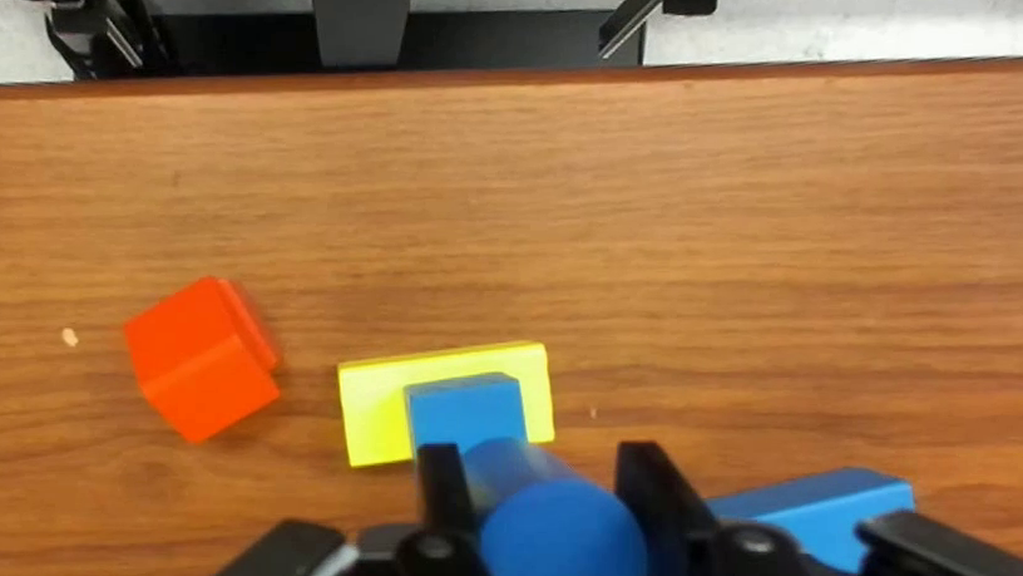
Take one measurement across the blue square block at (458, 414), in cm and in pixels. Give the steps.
Real size ~ 3.0 cm
Opposite edges: (409, 422), (521, 405)
Size in the image = sqrt((521 - 409)**2 + (422 - 405)**2) = 113 px
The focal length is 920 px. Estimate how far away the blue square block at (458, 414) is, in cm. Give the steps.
Depth = focal length * real size / size in the image = 920 * 3.0 / 113 = 24.4 cm
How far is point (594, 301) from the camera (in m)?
0.302
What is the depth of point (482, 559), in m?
0.127
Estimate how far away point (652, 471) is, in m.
0.155
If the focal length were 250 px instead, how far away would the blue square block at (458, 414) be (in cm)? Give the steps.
Depth = focal length * real size / size in the image = 250 * 3.0 / 113 = 6.6 cm
